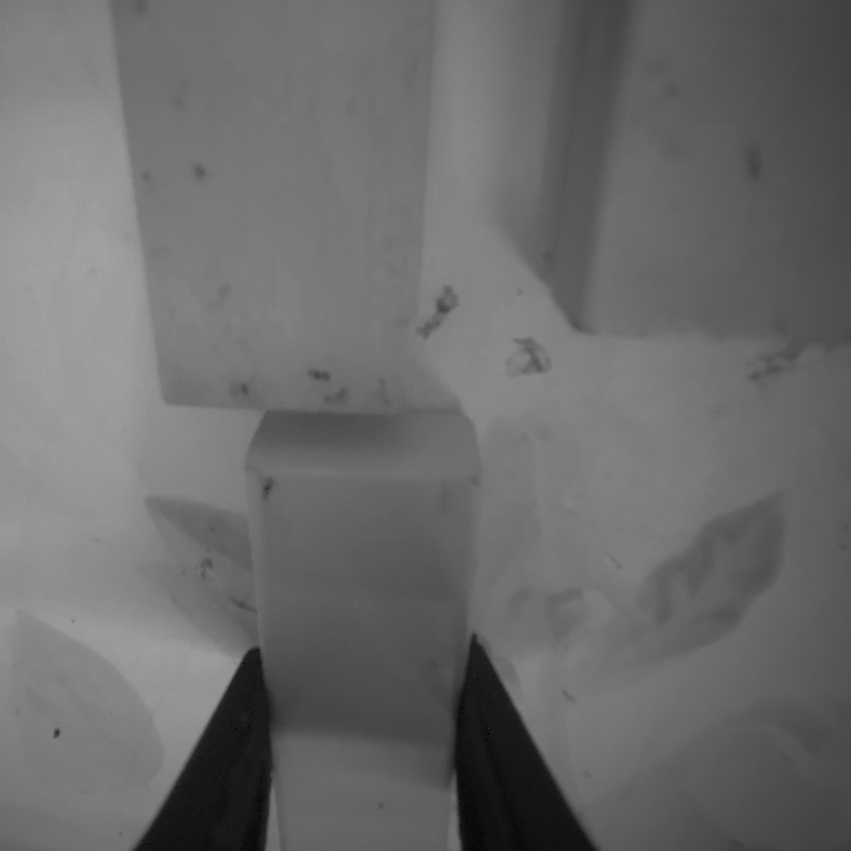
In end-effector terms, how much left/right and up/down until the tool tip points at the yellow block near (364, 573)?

Left by 0.1 cm, up by 3.2 cm.

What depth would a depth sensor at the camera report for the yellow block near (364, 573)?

7.3 cm.

